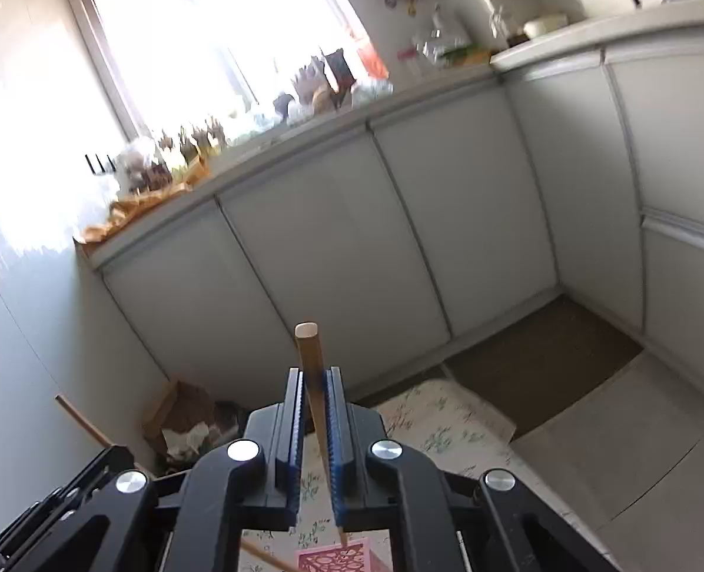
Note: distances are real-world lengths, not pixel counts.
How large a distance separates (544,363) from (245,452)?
3.286 ft

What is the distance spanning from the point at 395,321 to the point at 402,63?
994 millimetres

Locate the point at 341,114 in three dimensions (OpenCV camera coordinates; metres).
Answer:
(-0.018, -0.397, 0.775)

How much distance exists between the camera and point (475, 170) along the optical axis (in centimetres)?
87.2

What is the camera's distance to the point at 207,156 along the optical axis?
1273 mm

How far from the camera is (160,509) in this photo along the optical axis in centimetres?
5.6

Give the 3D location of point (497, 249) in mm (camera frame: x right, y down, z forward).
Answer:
(410, -101, 958)

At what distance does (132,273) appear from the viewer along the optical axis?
2.697 feet

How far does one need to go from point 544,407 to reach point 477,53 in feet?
3.57

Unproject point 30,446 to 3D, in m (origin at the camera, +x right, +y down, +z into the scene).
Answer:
(-0.543, 0.279, 0.391)

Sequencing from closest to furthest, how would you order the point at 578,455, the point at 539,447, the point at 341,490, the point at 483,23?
1. the point at 341,490
2. the point at 578,455
3. the point at 539,447
4. the point at 483,23

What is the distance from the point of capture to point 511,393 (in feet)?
2.81

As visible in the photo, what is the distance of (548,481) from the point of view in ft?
1.95

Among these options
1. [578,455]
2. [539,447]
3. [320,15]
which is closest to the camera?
[578,455]

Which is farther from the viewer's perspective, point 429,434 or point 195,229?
point 195,229

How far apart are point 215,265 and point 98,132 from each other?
2.763 ft

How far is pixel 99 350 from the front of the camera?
706mm

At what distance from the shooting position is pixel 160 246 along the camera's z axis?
813mm

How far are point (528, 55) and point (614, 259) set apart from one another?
0.51 metres

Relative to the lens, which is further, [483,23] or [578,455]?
[483,23]

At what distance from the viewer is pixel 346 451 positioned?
0.253 feet

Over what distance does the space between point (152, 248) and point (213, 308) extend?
8.83 inches
